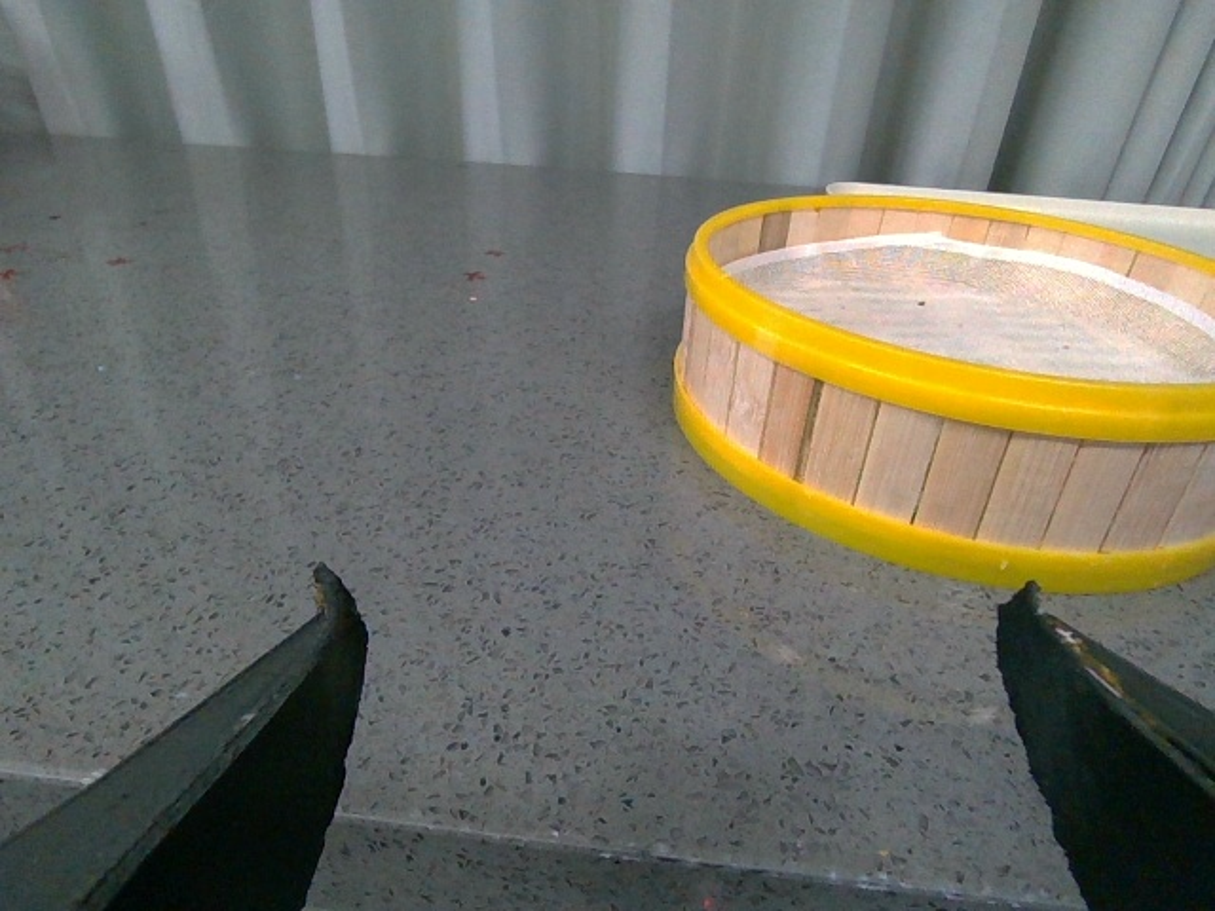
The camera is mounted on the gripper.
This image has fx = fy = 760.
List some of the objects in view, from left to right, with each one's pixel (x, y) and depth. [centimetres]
- round wooden tray: [908, 456]; 21.8 cm
- gray curtain: [1088, 99]; 66.4 cm

